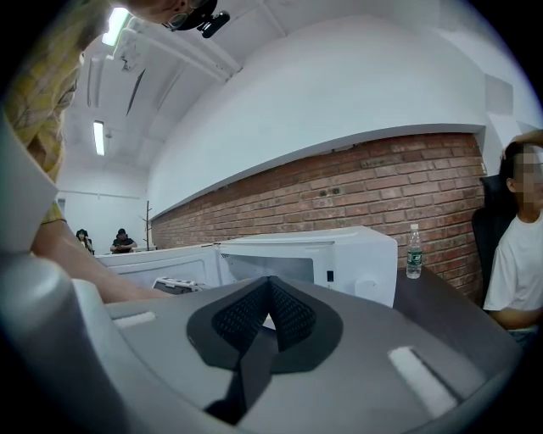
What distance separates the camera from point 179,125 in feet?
5.531

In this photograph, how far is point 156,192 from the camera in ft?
6.901

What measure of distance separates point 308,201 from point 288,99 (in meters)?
0.665

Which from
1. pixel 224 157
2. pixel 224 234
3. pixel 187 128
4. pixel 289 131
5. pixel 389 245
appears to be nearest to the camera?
pixel 389 245

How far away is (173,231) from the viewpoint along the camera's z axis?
177.8 centimetres

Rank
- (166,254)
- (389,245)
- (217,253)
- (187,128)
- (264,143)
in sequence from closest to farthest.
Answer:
(389,245) < (166,254) < (217,253) < (264,143) < (187,128)

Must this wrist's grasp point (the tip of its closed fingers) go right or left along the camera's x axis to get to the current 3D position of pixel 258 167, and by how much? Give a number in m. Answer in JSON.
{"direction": "left", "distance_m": 0.083}

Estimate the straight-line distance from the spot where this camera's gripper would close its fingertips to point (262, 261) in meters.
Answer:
0.497

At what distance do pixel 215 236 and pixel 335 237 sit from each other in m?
1.161

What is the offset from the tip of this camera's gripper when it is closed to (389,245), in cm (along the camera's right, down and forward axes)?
(17.5, -0.9, 3.7)

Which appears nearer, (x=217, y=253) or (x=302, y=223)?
(x=217, y=253)

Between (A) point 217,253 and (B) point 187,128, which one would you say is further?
(B) point 187,128

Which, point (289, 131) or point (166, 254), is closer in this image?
point (166, 254)

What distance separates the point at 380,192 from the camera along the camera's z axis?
529 mm

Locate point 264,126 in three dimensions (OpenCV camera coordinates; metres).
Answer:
(-0.053, -0.571, 0.737)

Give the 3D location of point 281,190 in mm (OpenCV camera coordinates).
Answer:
(56, -156, 812)

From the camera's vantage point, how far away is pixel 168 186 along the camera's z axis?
1.649 m

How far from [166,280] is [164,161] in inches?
112.16

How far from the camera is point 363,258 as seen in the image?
0.536 feet

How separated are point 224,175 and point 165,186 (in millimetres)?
1617

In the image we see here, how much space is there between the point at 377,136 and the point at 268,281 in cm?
77.2

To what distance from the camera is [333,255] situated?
19.5cm

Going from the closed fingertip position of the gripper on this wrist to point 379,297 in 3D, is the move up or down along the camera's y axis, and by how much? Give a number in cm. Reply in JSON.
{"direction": "down", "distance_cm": 7.1}

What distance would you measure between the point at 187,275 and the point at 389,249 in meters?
0.440

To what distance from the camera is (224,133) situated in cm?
95.1

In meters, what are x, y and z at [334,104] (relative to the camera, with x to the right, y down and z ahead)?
(0.328, -0.582, 0.515)

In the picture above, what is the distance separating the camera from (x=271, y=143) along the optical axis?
70.6cm
